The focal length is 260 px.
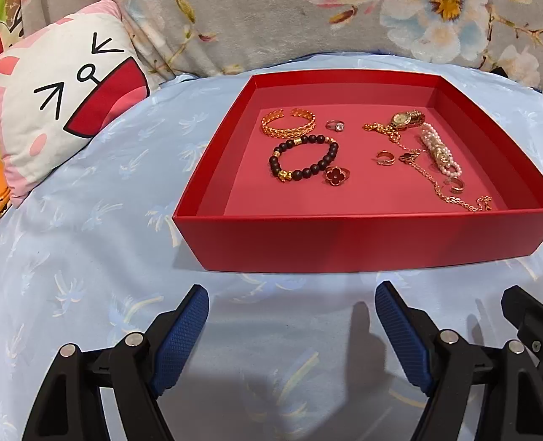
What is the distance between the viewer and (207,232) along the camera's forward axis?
0.129m

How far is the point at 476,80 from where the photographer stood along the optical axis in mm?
288

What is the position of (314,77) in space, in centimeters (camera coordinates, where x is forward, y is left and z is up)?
(27.2, -4.8, 17.0)

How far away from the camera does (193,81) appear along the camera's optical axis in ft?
1.373

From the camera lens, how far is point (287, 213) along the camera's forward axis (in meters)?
0.183

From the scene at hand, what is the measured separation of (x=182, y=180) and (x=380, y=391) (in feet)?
0.742

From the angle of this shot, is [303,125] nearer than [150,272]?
No

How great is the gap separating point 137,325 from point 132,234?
84 millimetres

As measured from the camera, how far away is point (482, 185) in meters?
0.169

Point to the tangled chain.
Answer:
(437, 184)

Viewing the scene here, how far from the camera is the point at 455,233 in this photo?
4.29 inches

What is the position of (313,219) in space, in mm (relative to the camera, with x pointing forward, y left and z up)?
(113, -18, 1)

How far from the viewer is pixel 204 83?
15.55 inches

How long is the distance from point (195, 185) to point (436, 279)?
0.154 meters

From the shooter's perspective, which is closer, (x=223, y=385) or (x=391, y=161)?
(x=223, y=385)

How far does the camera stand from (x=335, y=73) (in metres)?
0.265

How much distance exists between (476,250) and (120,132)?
46.1cm

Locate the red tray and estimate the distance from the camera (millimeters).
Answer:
(373, 243), 120 millimeters

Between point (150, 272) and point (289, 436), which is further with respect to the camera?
point (150, 272)
